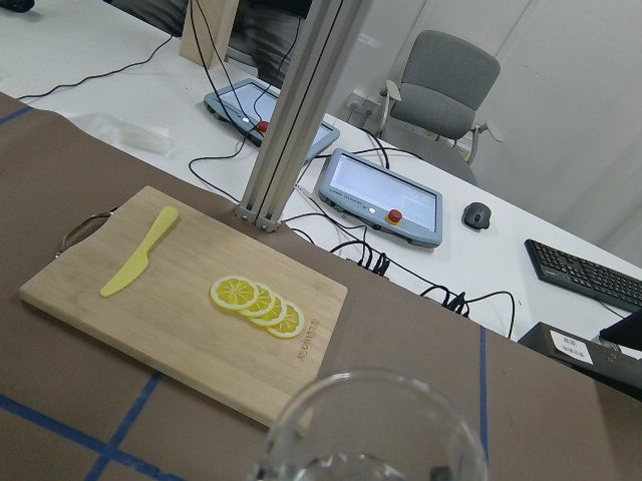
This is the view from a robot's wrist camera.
Operator: Point 554,371 vs point 16,51: is the first one farther from the camera?
(A) Yes
(B) No
Robot: B
Operator: Point 234,260 vs point 425,52: is the first one farther from the camera?
(A) No
(B) Yes
Robot: A
Operator: Point 555,25 vs point 253,332: is the first one farther from the camera?
(A) Yes
(B) No
Robot: A
Operator: Kindly provide the distance between point 16,51 and point 425,52.
(A) 234.9 centimeters
(B) 166.0 centimeters
(C) 117.4 centimeters
Robot: B
Operator: Give the depth of point 580,196 relative to the camera.
(A) 1475.7 centimeters
(B) 824.3 centimeters
(C) 460.4 centimeters
(D) 257.2 centimeters
Robot: D
